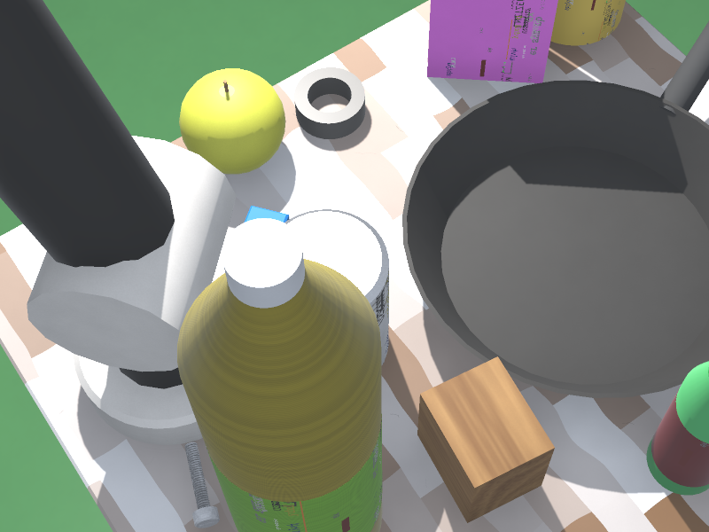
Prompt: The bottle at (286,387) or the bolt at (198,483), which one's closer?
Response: the bottle

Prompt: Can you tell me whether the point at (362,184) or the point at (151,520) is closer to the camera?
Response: the point at (151,520)

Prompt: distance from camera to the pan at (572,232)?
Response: about 785 millimetres

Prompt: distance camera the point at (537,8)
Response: about 785 millimetres

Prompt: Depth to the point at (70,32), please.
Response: about 2039 millimetres

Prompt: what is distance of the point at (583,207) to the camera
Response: about 795 millimetres

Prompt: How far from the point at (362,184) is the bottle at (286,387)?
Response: about 373 millimetres

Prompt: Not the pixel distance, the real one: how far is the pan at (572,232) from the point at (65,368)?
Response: about 351 millimetres

